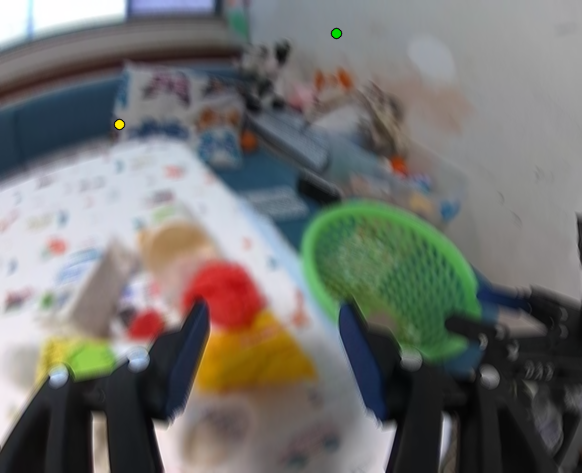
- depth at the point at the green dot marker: 101.4 cm
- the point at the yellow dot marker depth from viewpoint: 94.9 cm
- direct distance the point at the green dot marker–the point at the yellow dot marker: 100.5 cm
